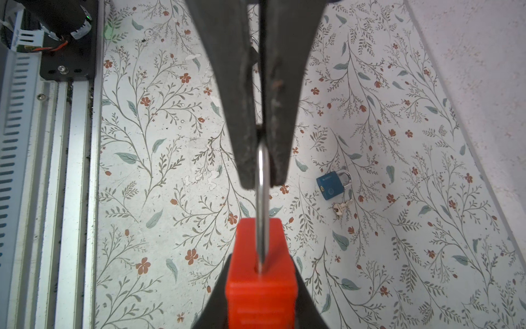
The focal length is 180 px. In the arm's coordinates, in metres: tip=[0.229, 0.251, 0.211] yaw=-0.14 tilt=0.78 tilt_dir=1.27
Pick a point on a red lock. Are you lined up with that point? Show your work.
Red lock: at (260, 299)
Going straight down, the gripper lands at: (259, 264)
Error right in the image ≈ -0.005 m
Error up in the image ≈ -0.002 m
Image right, in the arm's axes = (cos(yaw), sin(yaw)) = (cos(-0.14), sin(-0.14)) = (0.990, -0.140)
Image up, in the arm's axes = (-sin(yaw), cos(yaw)) = (0.140, 0.990)
Move = error right × image right + error up × image up = -0.005 × (0.990, -0.140) + (-0.002) × (0.140, 0.990) = (-0.005, -0.001) m
New position = tip + move = (0.229, 0.251) + (-0.005, -0.001) = (0.224, 0.250) m
Distance to move = √((-0.005)² + (-0.001)²) = 0.005 m
Lined up (within 0.02 m)? 0.005 < 0.02, so yes
